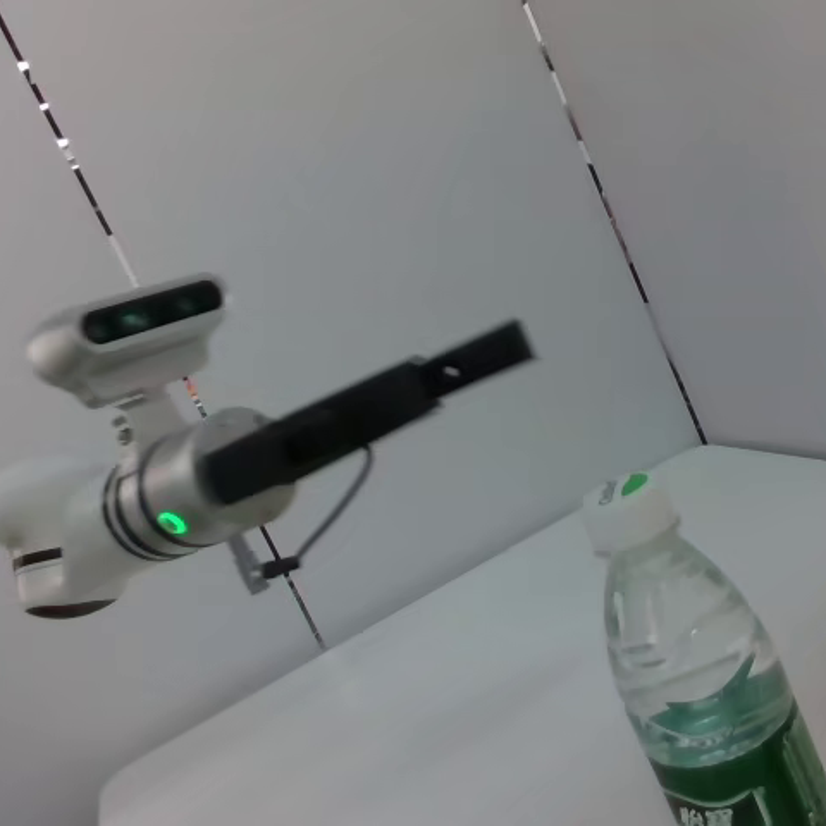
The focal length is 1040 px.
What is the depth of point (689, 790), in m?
0.376
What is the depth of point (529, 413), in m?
0.948
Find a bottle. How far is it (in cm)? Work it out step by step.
Pixel: (704, 689)
Endpoints: (622, 695), (768, 636)
Size in the image = √((768 − 622)² + (695 − 636)²) = 157 px
Real size ≈ 5.7 cm
Depth = focal length × real size / size in the image = 1040 × 5.7 / 157 = 37.8 cm
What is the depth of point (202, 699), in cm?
87.8
